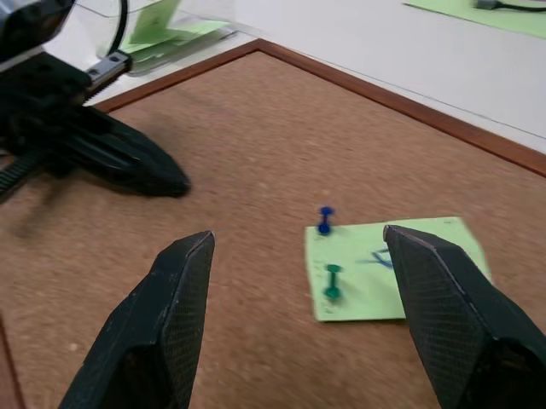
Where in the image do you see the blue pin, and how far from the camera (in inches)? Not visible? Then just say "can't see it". (323, 220), 7in
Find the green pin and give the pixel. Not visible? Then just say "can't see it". (331, 282)
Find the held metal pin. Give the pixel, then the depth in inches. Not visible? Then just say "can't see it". can't see it
